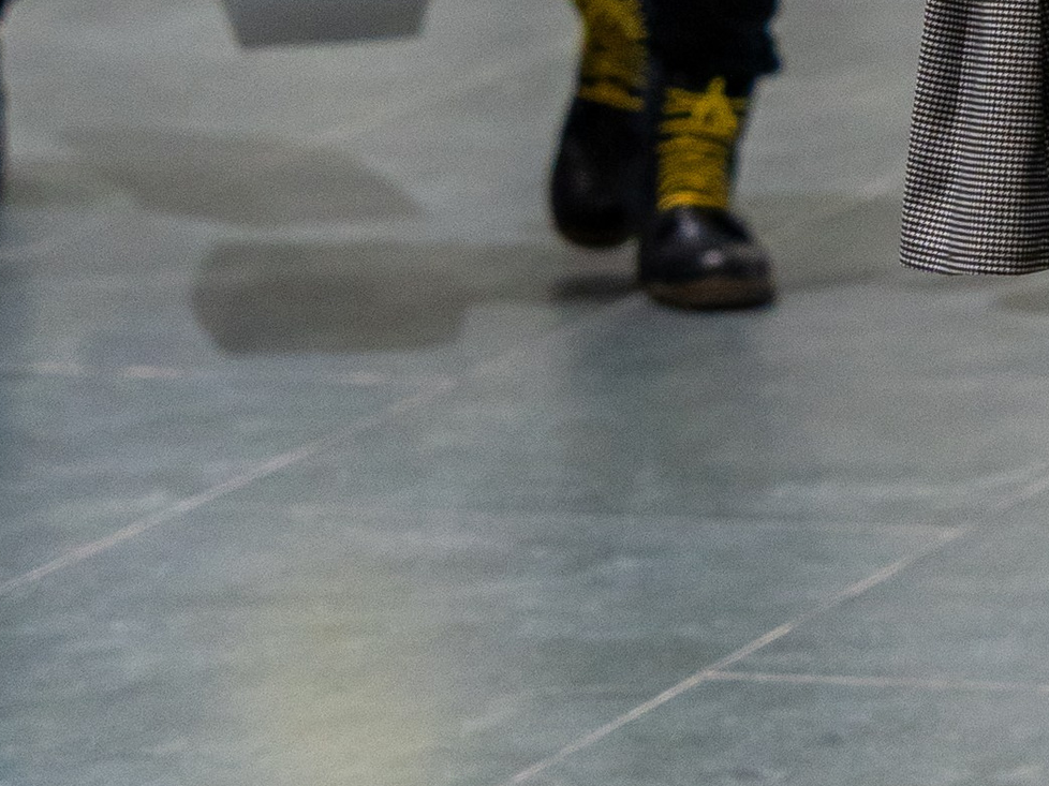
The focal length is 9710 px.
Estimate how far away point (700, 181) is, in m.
8.565
